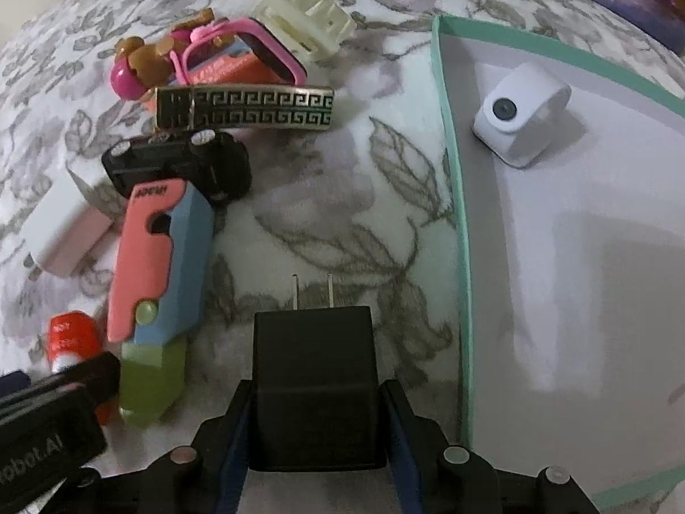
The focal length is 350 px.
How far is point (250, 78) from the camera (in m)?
0.150
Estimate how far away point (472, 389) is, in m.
0.097
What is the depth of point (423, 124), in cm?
15.0
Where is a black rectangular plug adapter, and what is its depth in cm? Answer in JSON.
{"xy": [316, 406], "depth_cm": 9.9}
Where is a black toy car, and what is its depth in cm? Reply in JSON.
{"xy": [209, 159], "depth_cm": 12.8}
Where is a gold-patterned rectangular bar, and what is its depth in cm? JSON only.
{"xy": [238, 105], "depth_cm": 12.8}
